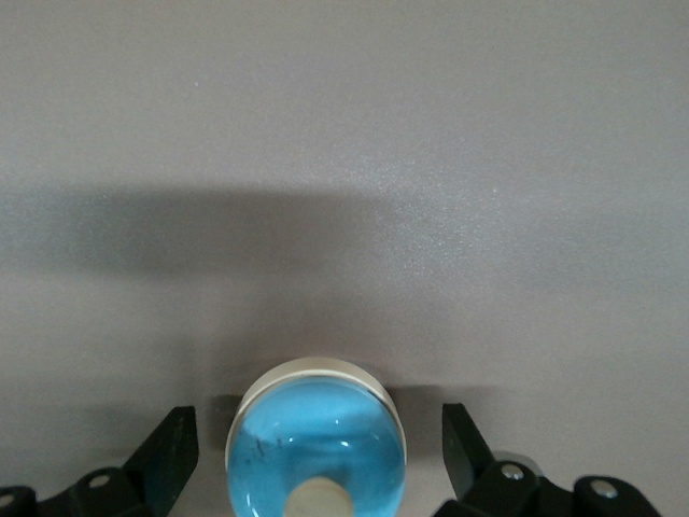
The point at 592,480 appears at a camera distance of 0.10 m.
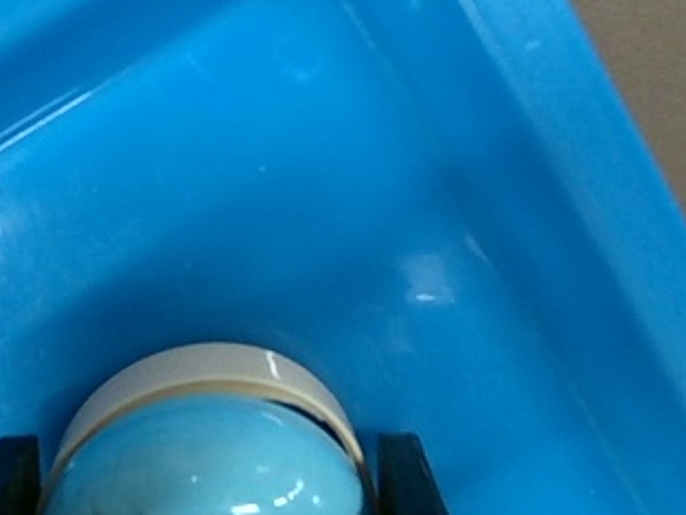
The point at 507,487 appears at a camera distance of 0.17 m.
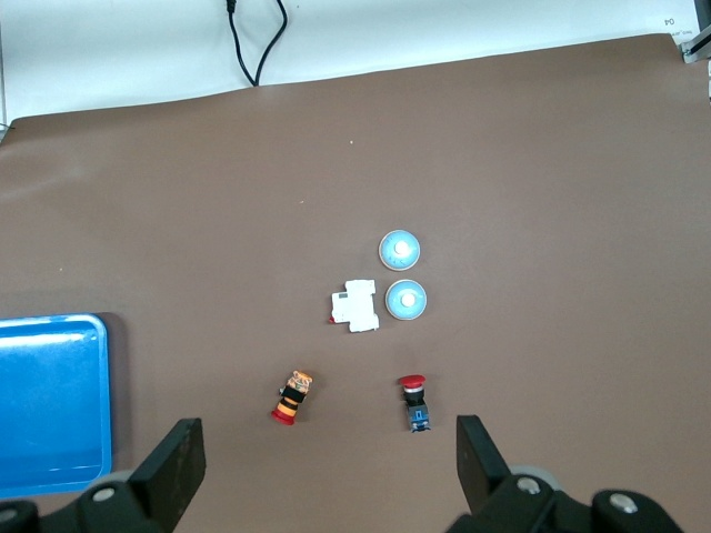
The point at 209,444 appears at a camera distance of 0.67 m.
